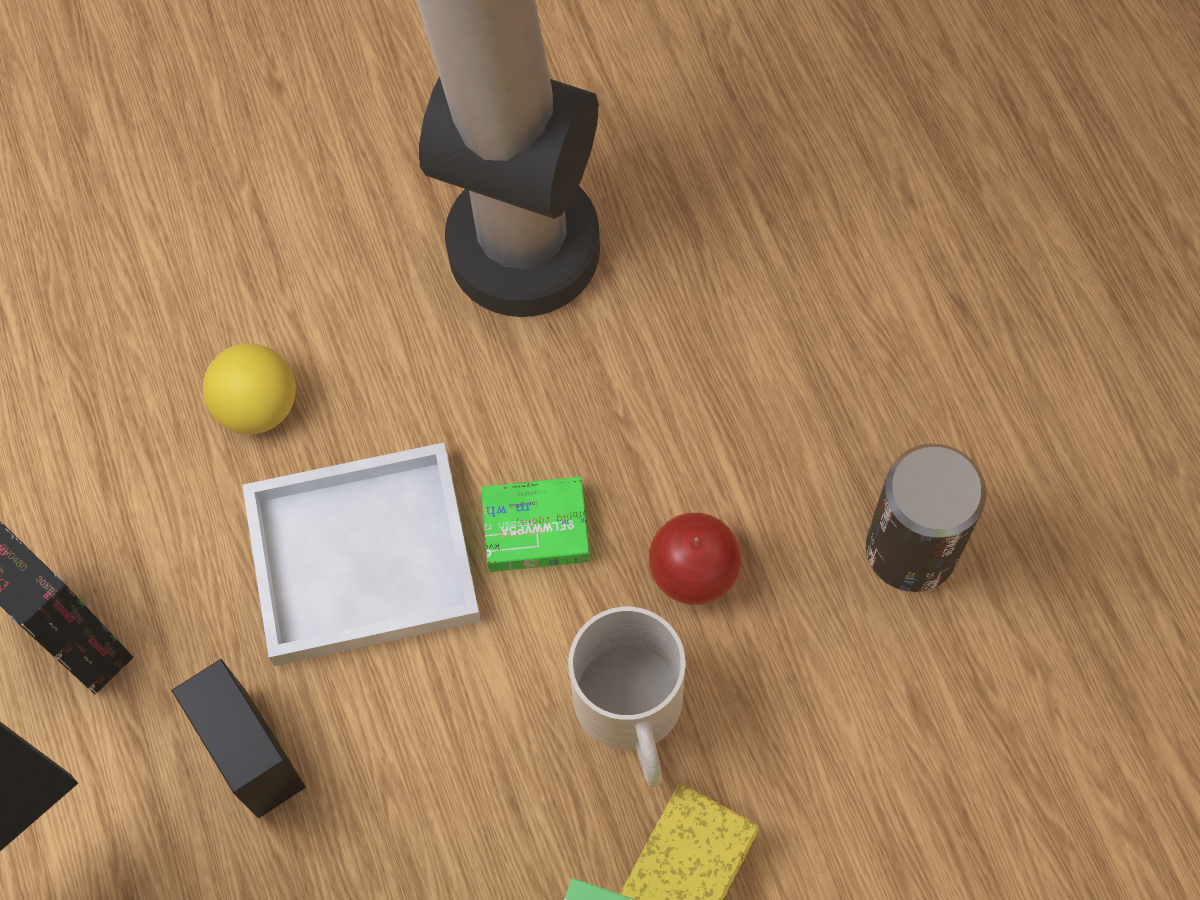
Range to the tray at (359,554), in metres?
about 1.29 m
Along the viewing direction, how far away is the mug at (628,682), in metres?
about 1.25 m
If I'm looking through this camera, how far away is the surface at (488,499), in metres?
about 1.29 m
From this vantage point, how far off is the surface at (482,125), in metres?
about 1.15 m
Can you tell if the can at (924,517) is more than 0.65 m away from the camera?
yes
